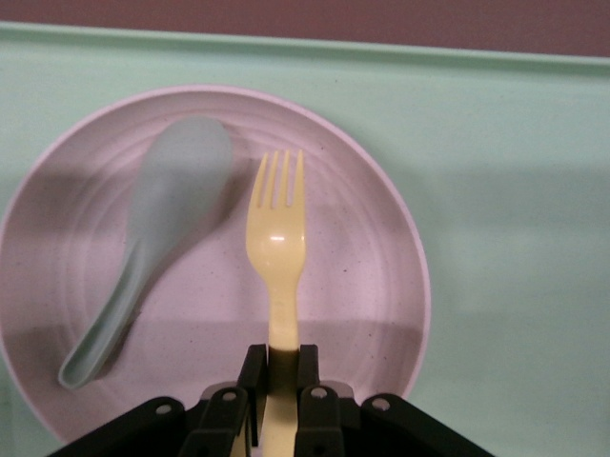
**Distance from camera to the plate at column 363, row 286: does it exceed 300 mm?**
No.

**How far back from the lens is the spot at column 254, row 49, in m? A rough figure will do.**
I'd estimate 0.17 m.

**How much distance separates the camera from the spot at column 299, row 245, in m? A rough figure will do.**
Somewhere near 0.15 m.

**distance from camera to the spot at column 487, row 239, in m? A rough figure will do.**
Looks like 0.19 m.

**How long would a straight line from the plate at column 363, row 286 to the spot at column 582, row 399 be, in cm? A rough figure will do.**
14 cm or so.

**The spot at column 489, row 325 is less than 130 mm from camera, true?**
No.

